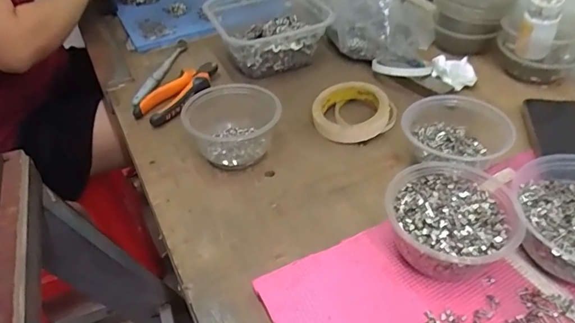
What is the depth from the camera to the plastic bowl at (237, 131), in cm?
55.4
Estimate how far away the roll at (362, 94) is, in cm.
60.1
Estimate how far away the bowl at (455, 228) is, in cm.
42.4
